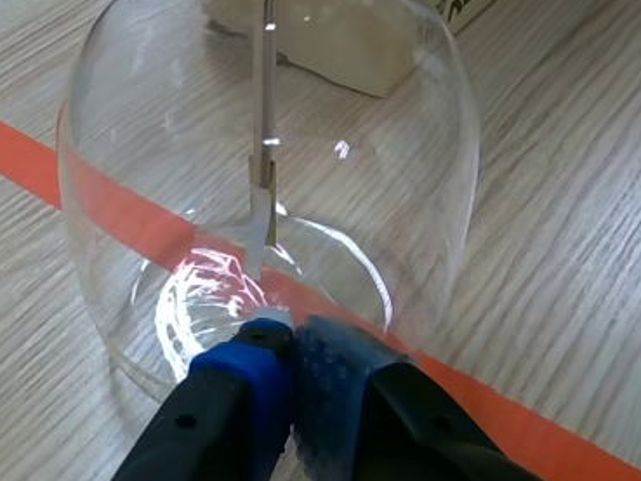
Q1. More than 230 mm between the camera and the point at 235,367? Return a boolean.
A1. False

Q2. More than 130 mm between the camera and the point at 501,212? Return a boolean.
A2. True

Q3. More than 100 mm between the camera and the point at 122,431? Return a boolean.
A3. True

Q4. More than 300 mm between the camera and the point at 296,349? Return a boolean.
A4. False

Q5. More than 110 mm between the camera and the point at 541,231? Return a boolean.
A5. True

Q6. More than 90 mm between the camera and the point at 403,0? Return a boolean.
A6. True

